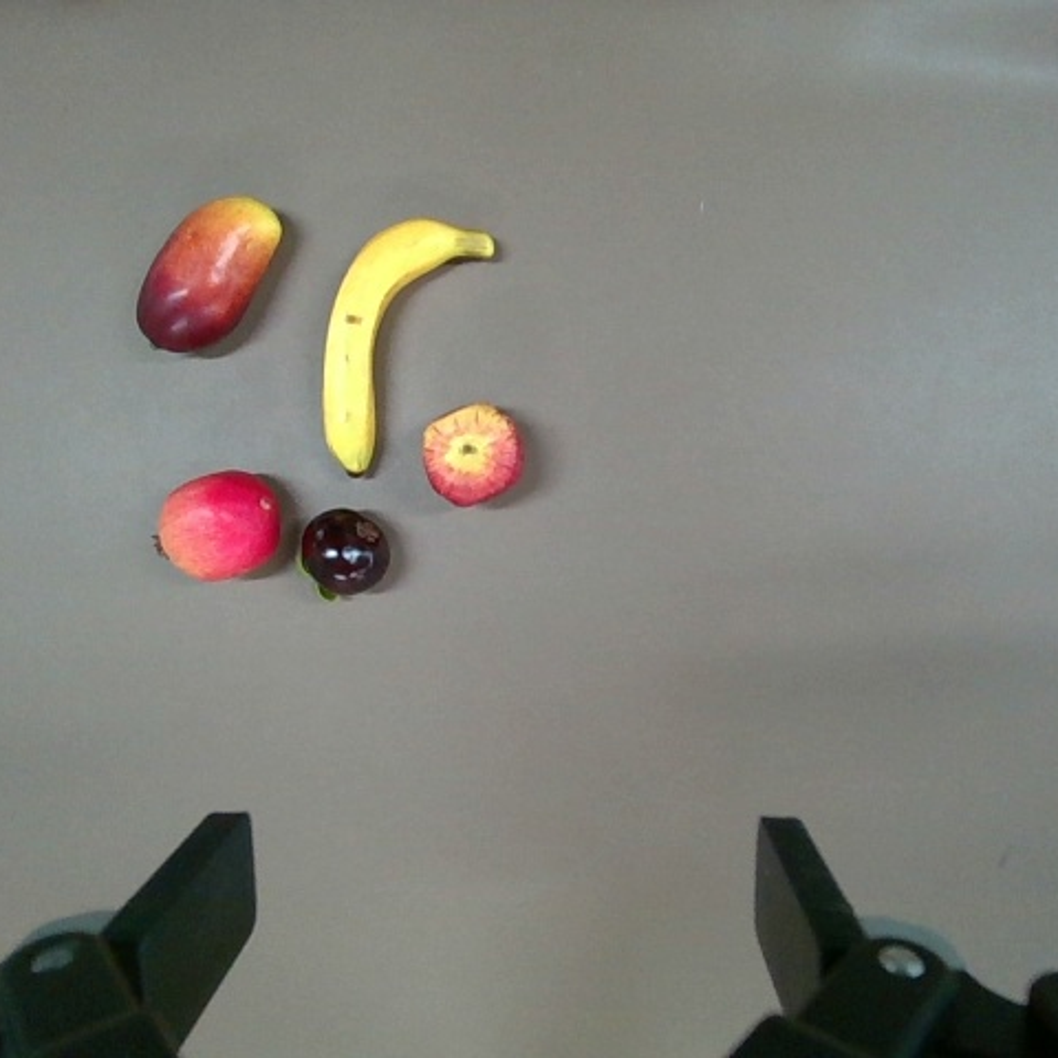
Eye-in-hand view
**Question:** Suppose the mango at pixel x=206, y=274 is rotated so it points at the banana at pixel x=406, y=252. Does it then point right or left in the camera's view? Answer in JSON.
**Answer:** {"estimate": "right"}

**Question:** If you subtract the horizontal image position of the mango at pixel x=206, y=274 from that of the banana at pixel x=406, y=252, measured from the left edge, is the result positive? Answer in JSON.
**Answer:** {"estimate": "yes"}

